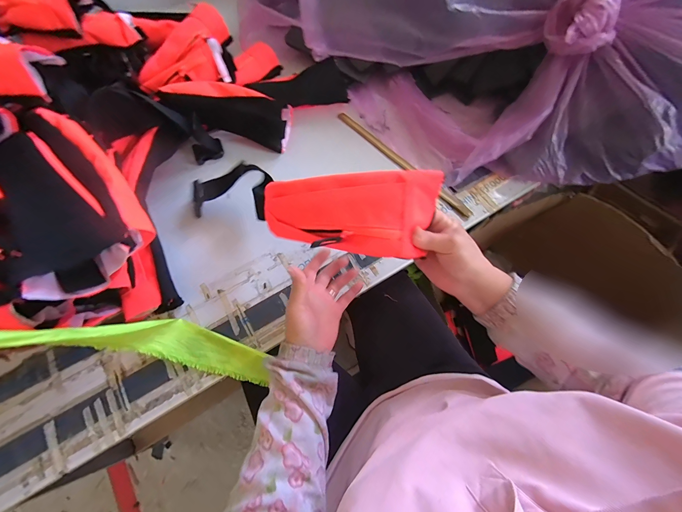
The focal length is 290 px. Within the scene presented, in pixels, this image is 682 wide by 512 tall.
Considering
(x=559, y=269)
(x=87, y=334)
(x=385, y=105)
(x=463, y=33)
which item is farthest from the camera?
(x=559, y=269)

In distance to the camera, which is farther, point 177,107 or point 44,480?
point 177,107

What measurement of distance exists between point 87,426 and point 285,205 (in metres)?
0.423

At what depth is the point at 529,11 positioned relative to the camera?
1.539 ft

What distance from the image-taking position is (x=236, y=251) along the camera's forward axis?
0.508 meters

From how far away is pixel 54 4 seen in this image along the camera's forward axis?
18.57 inches

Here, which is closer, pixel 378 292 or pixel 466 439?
pixel 466 439

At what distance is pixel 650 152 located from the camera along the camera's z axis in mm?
470

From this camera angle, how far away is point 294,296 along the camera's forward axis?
355 mm

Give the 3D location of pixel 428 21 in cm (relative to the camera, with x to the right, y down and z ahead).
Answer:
(14.8, -39.7, 48.9)

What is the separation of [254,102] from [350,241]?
35.9 centimetres

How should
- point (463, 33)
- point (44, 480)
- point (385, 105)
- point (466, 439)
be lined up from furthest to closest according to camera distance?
point (385, 105) > point (463, 33) > point (44, 480) > point (466, 439)

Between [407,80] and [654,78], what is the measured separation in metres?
0.392

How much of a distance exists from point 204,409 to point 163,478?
0.787ft

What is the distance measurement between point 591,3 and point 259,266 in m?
0.638

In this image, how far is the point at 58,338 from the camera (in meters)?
0.315

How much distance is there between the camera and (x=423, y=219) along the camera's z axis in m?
0.344

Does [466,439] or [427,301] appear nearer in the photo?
[466,439]

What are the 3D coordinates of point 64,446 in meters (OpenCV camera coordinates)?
(-0.383, 0.264, 0.399)

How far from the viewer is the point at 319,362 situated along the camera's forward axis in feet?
1.188

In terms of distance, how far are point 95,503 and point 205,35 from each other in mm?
1433

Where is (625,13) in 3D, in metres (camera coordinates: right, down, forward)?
(0.419, -0.357, 0.425)

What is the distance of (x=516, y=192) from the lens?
1.845 feet
